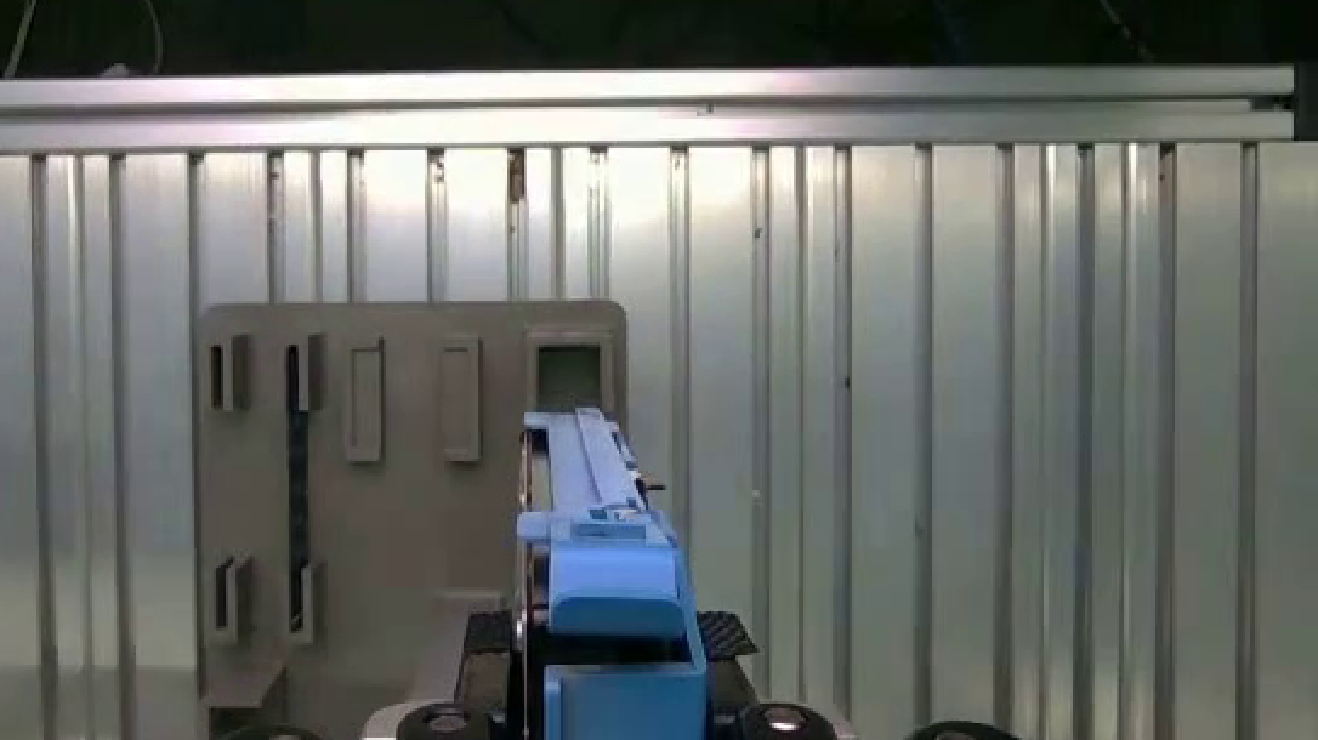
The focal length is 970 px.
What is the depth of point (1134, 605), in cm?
47.0
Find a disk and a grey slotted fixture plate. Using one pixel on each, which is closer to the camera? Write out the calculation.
Disk: at (588, 532), depth ≈ 14.2 cm
Grey slotted fixture plate: at (408, 423), depth ≈ 46.7 cm
Comparison: 14.2 < 46.7
Closer to the camera: disk
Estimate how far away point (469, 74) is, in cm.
47.6
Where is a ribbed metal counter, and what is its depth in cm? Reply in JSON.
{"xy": [933, 423], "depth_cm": 47.1}
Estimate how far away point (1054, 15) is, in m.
1.275
